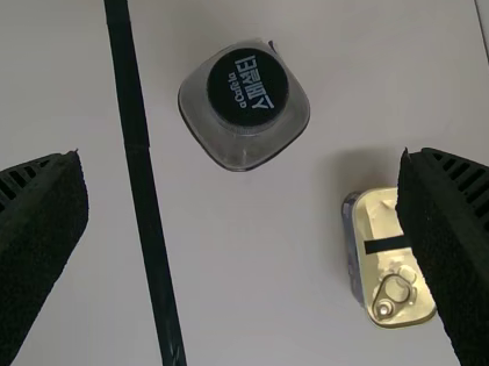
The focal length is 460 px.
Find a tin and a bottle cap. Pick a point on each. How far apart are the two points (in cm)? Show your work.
Tin: pixel (383, 256), depth ≈ 33.2 cm
Bottle cap: pixel (247, 87), depth ≈ 21.3 cm
Offset in the image plane ≈ 14.4 cm
Depth offset = 33.2 - 21.3 = 11.9 cm
Distance = √(offset in the image plane² + depth offset²) = √(14.4² + 11.9²) = 18.7 cm
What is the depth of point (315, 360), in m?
0.363
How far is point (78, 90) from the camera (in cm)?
36.6
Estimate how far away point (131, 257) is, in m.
0.357
